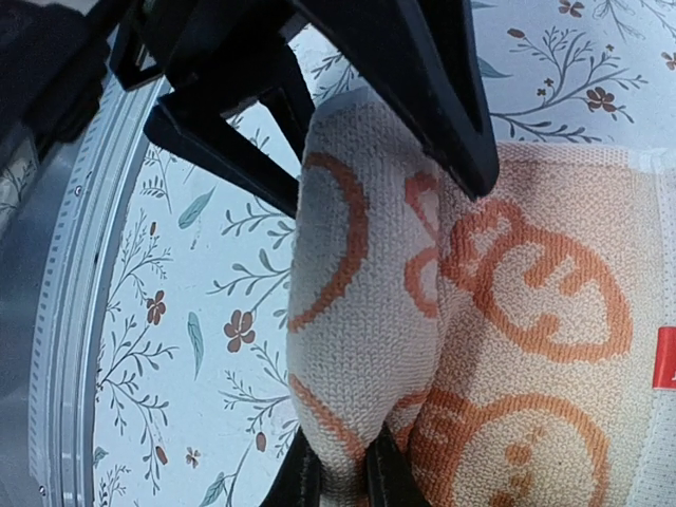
which one is more distant the surface at (599, 345) or the surface at (534, 30) Answer: the surface at (534, 30)
Which has the lower depth value, the surface at (653, 271) or the surface at (179, 410)? Answer: the surface at (653, 271)
In this picture, how far from the camera is the surface at (143, 149)? Answer: 22.7 cm
what is distance of the surface at (434, 404) to the camera Answer: 9.4 cm
What is the true 3D distance from the surface at (434, 404) to the surface at (653, 271)? Answer: 7.8 cm
the depth at the surface at (367, 274)? Answer: 7.8 cm
